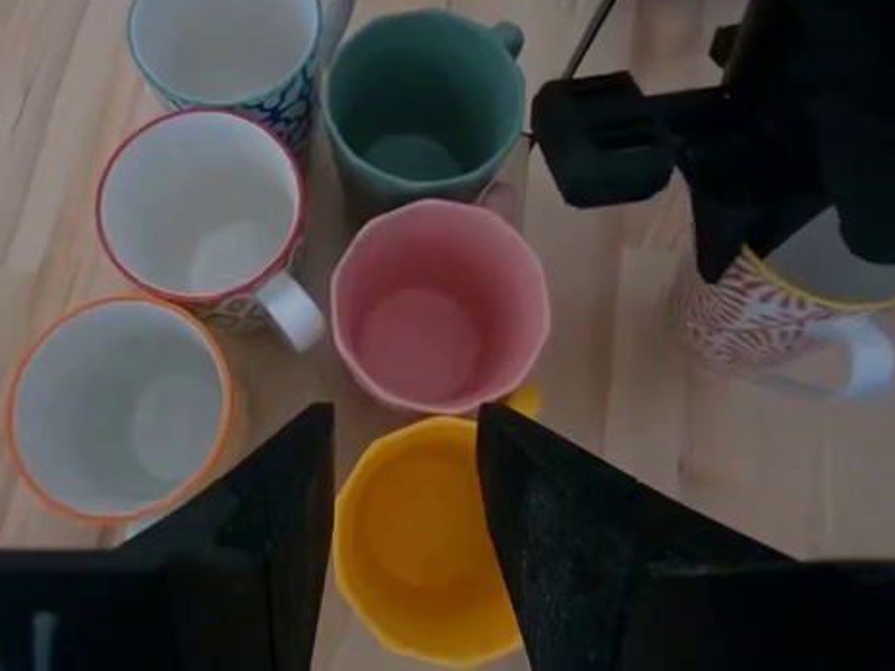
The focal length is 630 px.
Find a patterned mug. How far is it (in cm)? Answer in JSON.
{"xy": [232, 33], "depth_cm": 27.8}
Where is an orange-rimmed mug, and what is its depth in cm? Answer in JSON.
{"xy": [120, 399], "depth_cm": 29.6}
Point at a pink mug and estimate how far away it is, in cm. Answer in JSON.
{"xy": [439, 294], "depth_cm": 35.0}
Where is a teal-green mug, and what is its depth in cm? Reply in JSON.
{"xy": [426, 74], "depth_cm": 31.4}
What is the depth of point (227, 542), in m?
0.061
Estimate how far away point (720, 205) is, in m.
0.225
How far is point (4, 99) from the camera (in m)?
0.430
